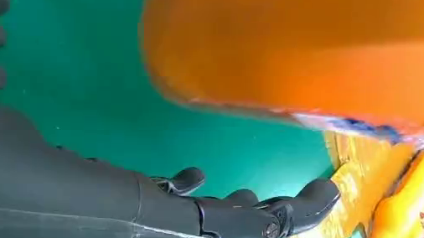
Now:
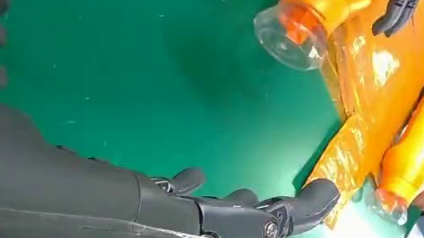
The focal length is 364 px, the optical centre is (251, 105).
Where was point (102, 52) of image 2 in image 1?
[80, 82]
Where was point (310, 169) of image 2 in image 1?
hidden
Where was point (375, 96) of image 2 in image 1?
[372, 144]
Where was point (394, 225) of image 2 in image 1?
out of view
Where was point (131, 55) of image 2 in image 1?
[112, 87]
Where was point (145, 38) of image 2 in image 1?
[128, 71]
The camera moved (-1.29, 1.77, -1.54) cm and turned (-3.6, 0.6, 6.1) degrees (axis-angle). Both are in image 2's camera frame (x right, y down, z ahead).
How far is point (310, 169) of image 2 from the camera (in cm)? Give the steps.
Same point in image 1: hidden, so can't triangulate
Estimated depth ~ 45.8 cm
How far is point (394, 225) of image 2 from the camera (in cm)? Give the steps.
Same point in image 1: out of view, so can't triangulate
Estimated depth ~ 74.5 cm
